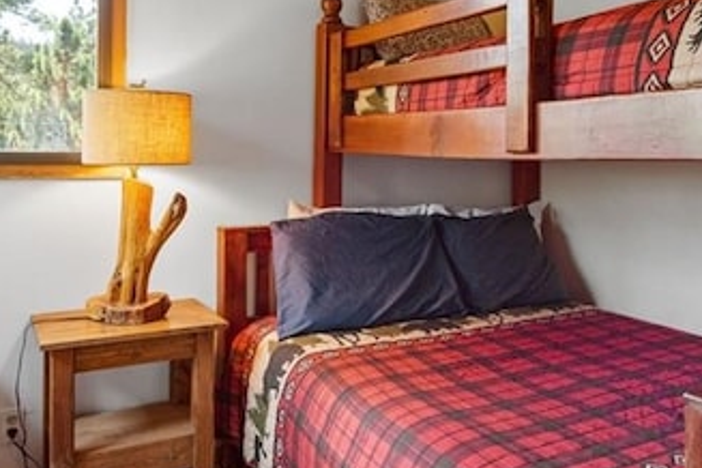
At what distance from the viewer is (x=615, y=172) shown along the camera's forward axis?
296cm

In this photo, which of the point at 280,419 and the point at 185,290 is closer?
the point at 280,419

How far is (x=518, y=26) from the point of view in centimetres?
173

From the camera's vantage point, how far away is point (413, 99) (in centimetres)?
232

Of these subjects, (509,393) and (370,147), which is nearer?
(509,393)

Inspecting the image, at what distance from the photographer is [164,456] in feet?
7.36

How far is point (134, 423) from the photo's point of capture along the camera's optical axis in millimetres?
2388

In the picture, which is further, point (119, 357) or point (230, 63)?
point (230, 63)

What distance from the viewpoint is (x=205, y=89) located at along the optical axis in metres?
2.67

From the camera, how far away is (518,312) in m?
2.62

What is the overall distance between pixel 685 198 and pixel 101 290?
7.20ft

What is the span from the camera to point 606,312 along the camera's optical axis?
276 cm

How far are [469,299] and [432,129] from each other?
74 centimetres

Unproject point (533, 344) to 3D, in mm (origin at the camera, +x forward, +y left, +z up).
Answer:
(2244, -586, -354)

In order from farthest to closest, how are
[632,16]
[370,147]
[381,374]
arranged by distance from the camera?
[370,147], [381,374], [632,16]

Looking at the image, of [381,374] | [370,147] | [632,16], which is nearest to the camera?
[632,16]

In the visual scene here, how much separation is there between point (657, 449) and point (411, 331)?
40.0 inches

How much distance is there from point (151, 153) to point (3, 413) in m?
1.02

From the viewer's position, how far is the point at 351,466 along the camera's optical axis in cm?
169

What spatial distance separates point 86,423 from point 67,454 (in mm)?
316

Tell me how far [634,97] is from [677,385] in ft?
2.75

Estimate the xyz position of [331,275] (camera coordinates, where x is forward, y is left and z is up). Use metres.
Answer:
(2.40, 0.06, -0.14)

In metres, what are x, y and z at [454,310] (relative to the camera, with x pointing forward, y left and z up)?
(2.54, -0.37, -0.28)
